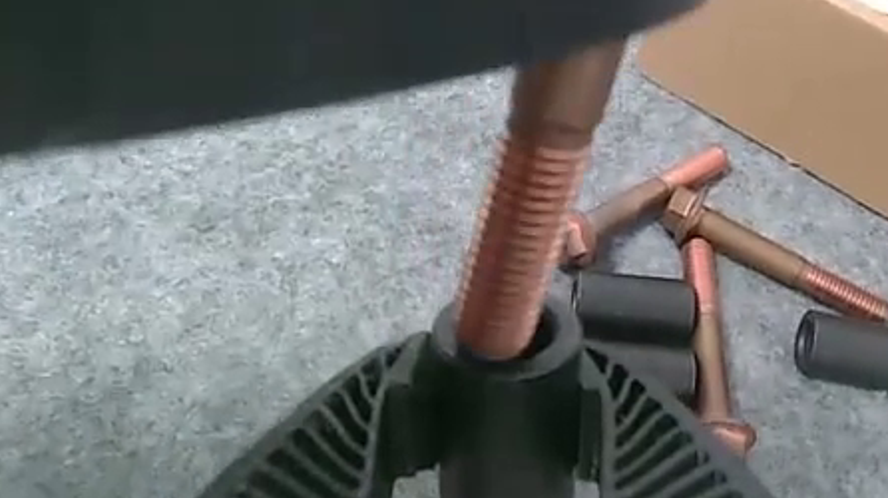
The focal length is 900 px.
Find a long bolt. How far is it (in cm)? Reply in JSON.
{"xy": [687, 218], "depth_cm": 28.4}
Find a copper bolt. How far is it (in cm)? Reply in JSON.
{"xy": [709, 371], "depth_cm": 25.6}
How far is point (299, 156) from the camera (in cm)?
29.9
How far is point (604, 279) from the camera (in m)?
0.264
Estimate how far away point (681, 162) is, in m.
0.306
